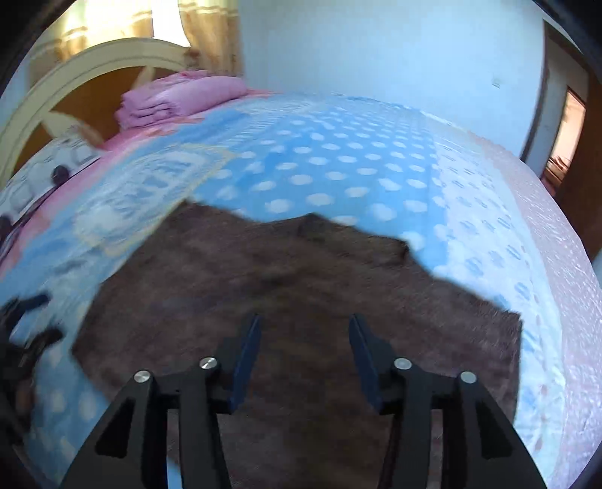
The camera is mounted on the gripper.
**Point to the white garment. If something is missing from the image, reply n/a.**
n/a

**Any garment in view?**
yes

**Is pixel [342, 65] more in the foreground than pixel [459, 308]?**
no

